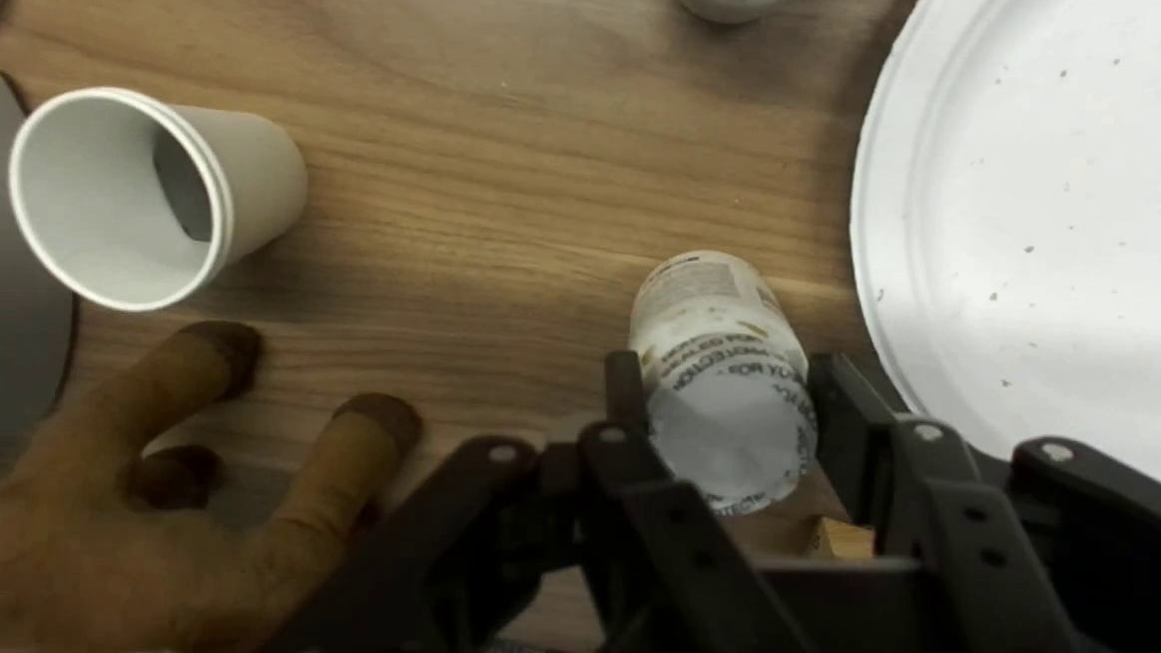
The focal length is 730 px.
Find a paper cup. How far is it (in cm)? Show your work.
Position in the image: (96, 207)
Endpoints: (132, 310), (172, 105)
Size in the image = sqrt((172 - 132)^2 + (310 - 105)^2) = 209 px
Actual size ≈ 6.0 cm
Depth = focal length * actual size / size in the image = 730 * 6.0 / 209 = 21.0 cm
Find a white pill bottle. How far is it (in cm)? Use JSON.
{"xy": [717, 346], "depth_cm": 16.0}
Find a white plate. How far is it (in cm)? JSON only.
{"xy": [1041, 185], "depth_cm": 22.9}
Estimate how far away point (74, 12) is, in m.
0.255
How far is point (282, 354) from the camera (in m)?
0.281
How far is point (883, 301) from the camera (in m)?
0.224
